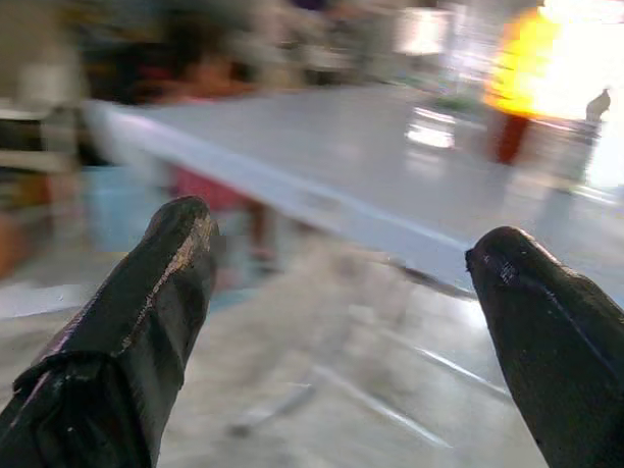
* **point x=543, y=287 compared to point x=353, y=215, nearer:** Point x=543, y=287.
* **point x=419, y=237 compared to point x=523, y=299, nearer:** Point x=523, y=299.
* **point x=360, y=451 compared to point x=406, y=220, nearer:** Point x=406, y=220.
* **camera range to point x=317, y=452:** 886mm.
